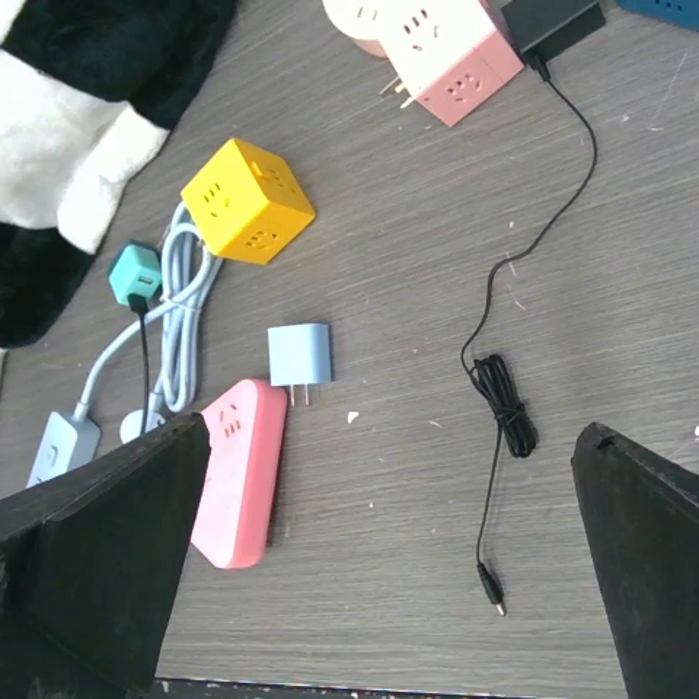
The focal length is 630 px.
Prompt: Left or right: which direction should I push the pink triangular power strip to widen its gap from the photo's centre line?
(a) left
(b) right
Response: a

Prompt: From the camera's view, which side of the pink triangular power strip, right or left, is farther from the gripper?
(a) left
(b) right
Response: a

